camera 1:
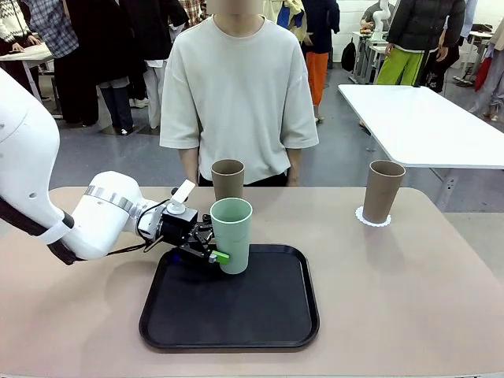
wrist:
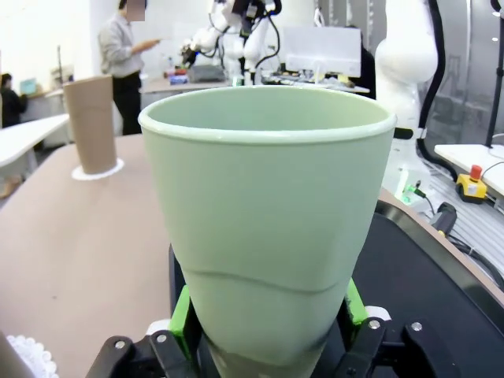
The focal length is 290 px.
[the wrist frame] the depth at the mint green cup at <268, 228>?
2.6 in

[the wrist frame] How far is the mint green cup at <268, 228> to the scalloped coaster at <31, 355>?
8.7 in

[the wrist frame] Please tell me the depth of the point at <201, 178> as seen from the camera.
2.4 in

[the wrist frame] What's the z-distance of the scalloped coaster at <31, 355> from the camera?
5.7 in

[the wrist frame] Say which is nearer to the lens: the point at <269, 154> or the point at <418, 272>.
the point at <269, 154>

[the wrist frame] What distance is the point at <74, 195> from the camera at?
14.5 in

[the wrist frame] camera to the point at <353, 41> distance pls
67.6 in

